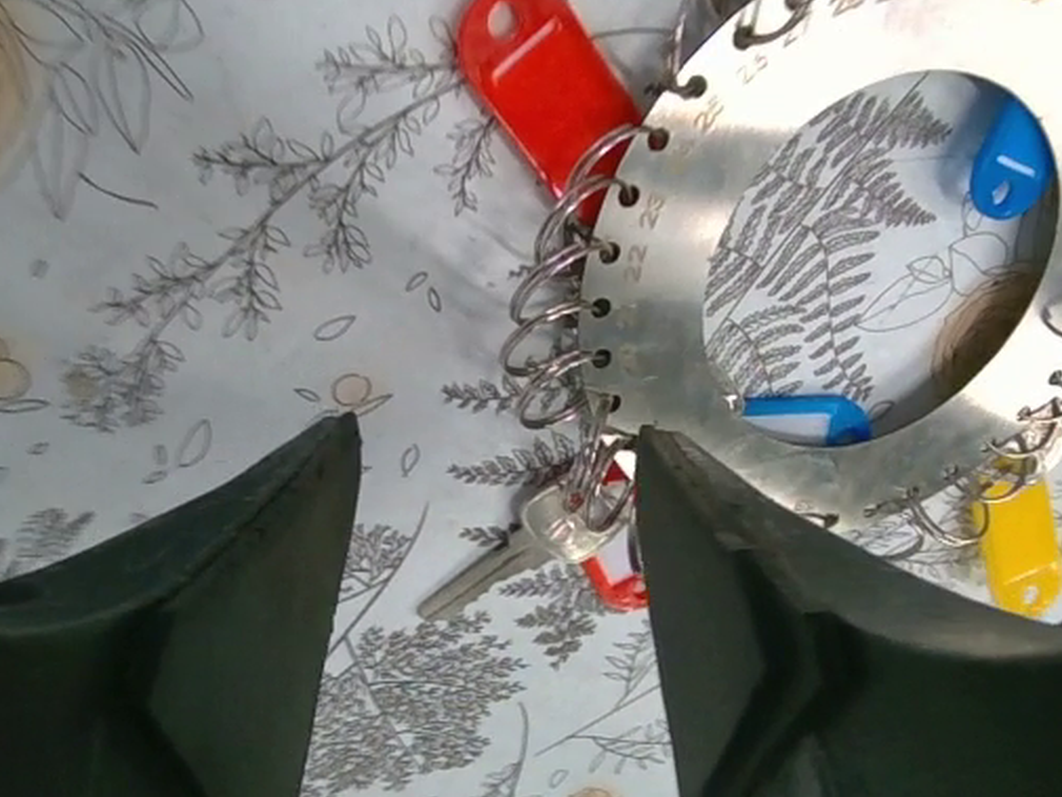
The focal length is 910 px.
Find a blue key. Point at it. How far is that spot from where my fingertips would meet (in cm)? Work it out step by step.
Where the fingertips would meet: pixel (489, 449), depth ~ 14.9 cm
Blue key: pixel (1014, 167), depth ~ 19.1 cm
Ahead = object depth - fingertip depth = 19.1 - 14.9 = 4.2 cm
Right of the fingertips ~ 11.1 cm
Down from the fingertips ~ -5.4 cm
Distance = sqrt(ahead**2 + right**2 + down**2) = sqrt(4.2**2 + 11.1**2 + (-5.4)**2) = 13.0 cm
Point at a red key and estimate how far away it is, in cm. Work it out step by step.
Location: (545, 83)
Opposite edges: (492, 114), (590, 39)
Size in the image = sqrt((590 - 492)**2 + (114 - 39)**2) = 123 px
Physical size ~ 2.2 cm
Distance from the camera = focal length * physical size / size in the image = 910 * 2.2 / 123 = 16.3 cm
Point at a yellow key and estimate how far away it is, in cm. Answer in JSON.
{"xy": [1020, 547], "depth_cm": 24.7}
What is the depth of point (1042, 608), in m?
0.256
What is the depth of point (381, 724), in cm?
22.4
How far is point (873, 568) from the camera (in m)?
0.088
